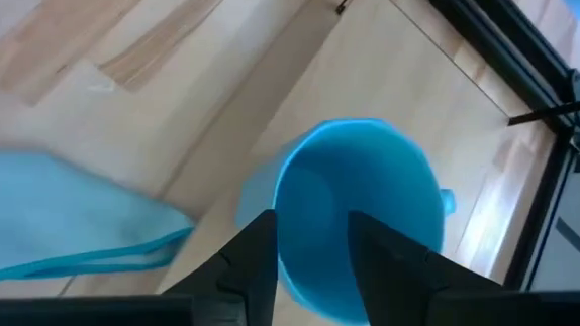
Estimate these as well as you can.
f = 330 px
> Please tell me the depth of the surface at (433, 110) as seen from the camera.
288mm
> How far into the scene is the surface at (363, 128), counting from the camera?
153mm
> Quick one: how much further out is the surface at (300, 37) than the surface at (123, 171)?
66mm
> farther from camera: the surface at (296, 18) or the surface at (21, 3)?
the surface at (296, 18)
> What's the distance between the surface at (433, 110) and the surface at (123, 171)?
257mm
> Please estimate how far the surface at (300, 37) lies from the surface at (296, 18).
18mm
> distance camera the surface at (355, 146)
172mm
